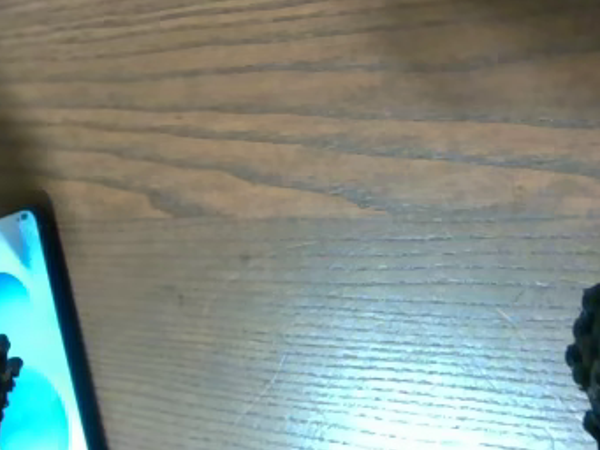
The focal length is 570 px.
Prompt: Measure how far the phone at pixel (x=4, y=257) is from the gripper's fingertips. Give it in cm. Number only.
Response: 23.2

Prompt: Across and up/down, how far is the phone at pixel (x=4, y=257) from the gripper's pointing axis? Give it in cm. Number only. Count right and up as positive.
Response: [-13.3, -9.6]

